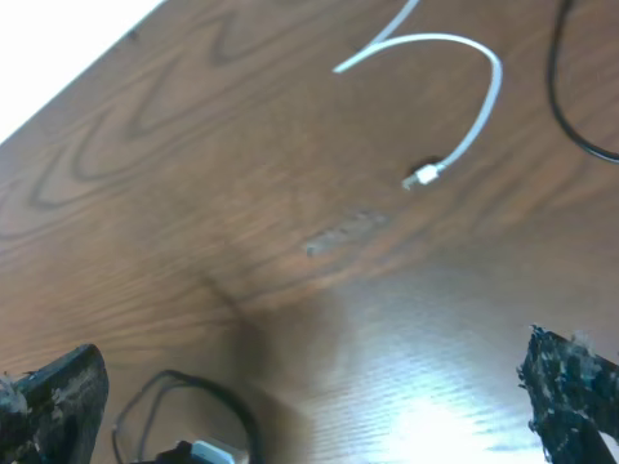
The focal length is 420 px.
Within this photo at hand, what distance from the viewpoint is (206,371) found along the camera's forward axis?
450mm

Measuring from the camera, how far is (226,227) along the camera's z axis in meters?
0.43

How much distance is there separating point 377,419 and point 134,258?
12.45 inches

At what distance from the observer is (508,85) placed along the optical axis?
1.040 ft

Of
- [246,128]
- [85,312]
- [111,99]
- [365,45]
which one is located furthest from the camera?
[85,312]

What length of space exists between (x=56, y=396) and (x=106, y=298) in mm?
478

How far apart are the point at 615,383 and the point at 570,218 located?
27.4 cm

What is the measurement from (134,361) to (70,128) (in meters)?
0.30

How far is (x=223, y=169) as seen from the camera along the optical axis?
426 mm

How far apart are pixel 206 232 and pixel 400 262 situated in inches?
8.02

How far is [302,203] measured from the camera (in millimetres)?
393

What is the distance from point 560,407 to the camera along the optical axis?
3.25 inches

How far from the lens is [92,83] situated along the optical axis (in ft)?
1.62

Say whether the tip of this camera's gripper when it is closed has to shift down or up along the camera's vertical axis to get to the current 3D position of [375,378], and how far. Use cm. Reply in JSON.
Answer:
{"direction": "down", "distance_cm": 9.6}

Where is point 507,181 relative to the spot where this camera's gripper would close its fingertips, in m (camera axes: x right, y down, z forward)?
(0.153, -0.073, 0.227)

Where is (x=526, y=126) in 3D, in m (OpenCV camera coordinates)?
(0.163, -0.079, 0.314)

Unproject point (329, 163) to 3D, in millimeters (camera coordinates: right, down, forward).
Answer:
(18, -62, 379)

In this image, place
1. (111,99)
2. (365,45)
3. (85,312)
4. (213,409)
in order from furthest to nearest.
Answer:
(85,312) > (111,99) > (213,409) > (365,45)

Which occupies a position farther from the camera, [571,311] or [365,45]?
[365,45]

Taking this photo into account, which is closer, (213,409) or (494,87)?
(494,87)

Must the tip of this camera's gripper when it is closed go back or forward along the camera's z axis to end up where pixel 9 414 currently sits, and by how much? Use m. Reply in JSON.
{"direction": "back", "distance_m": 0.030}

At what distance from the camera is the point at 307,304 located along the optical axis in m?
0.40

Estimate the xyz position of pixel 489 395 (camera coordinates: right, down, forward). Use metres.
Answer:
(0.144, 0.130, 0.335)

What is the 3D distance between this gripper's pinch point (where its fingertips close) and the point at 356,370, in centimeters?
30.3

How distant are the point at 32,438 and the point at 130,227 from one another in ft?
1.46

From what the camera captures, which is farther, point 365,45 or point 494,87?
point 365,45

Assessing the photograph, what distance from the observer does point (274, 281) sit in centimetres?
41.0
